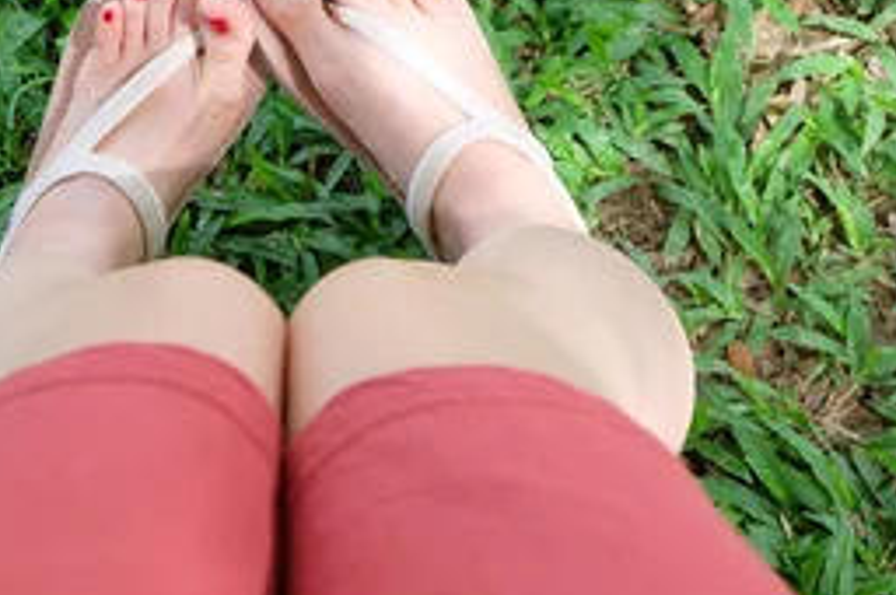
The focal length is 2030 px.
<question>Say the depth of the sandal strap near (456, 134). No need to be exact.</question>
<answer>90 cm.</answer>
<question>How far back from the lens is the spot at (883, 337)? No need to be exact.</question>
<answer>95 cm.</answer>
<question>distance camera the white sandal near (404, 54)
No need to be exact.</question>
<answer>92 cm.</answer>
